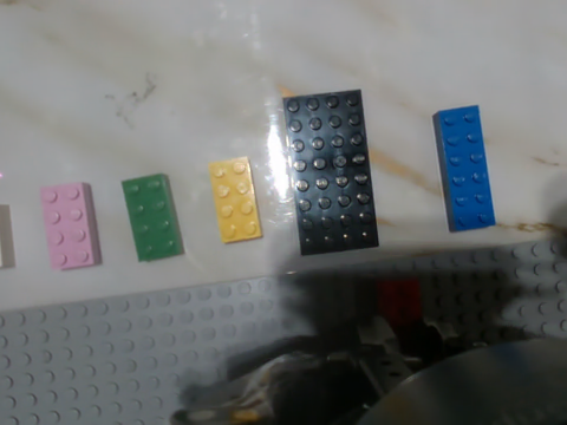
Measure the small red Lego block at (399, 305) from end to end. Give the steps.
Real size ≈ 1.9 cm
Edge pixels: (397, 280), (401, 326)
Size in the image = sqrt((401 - 397)^2 + (326 - 280)^2) = 46 px
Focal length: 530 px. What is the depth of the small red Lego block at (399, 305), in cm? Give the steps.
Distance from the camera = focal length * real size / size in the image = 530 * 1.9 / 46 = 21.9 cm
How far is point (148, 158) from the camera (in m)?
0.215
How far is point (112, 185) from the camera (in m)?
0.214
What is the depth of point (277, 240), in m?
0.217
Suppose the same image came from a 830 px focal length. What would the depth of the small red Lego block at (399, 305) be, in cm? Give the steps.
Distance from the camera = focal length * real size / size in the image = 830 * 1.9 / 46 = 34.3 cm
